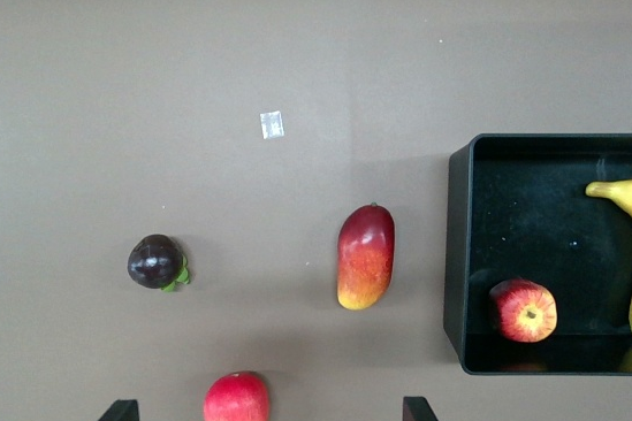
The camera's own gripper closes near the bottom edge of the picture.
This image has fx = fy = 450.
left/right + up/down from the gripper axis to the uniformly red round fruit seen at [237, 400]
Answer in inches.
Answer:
left 2.5in, then down 5.9in
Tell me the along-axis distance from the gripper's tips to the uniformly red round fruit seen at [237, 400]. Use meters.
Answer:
0.326m
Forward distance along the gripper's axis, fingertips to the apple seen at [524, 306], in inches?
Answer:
12.3in
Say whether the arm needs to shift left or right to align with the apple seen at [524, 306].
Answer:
right
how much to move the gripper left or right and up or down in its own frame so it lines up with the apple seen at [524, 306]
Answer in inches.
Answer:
right 9.8in, then down 1.5in
